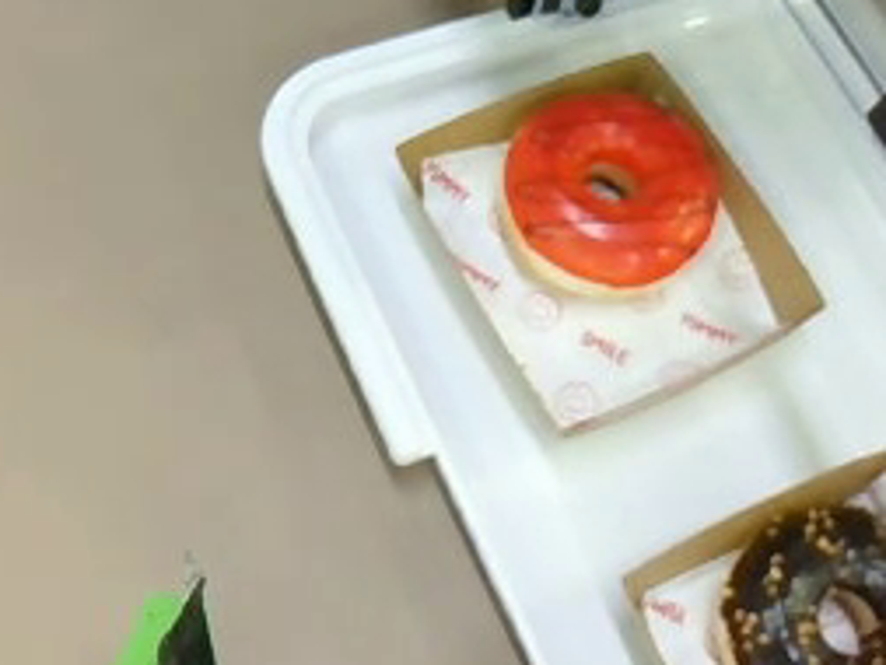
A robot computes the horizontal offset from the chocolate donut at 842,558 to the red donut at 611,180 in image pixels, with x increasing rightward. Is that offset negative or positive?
Negative
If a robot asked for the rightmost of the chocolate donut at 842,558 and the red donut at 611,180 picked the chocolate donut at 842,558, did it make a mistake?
No
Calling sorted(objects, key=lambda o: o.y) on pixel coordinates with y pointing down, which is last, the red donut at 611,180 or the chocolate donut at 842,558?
The chocolate donut
